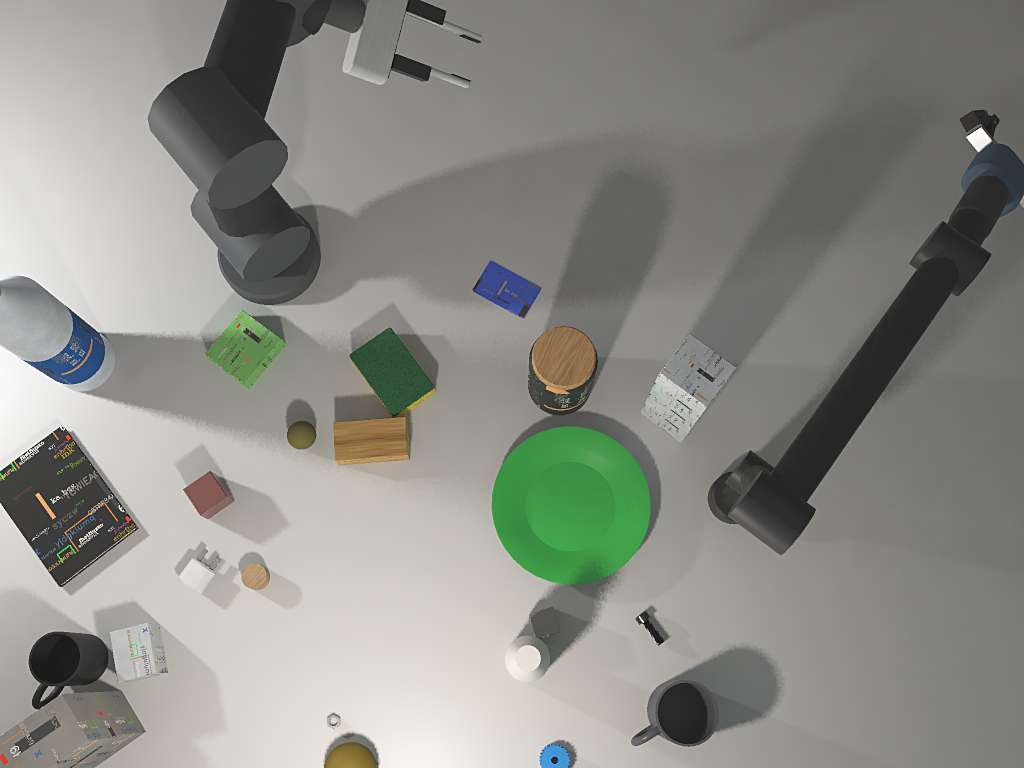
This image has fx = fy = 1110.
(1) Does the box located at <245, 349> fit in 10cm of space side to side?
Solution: Yep.
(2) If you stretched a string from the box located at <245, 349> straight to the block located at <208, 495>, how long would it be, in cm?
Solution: 21cm.
